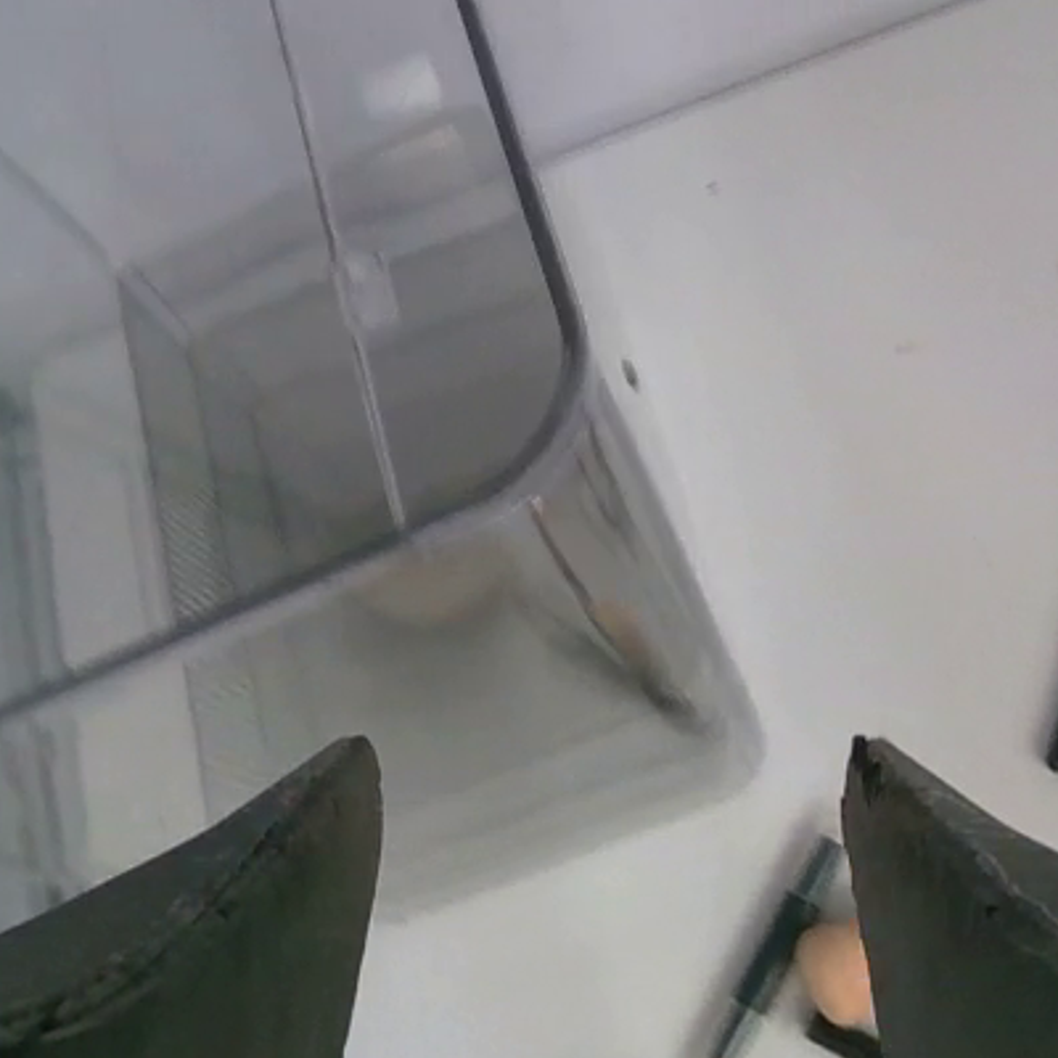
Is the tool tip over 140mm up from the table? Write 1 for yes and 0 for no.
1

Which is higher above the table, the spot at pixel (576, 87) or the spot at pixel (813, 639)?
the spot at pixel (576, 87)

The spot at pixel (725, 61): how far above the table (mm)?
about 19mm

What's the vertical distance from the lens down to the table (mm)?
about 490mm

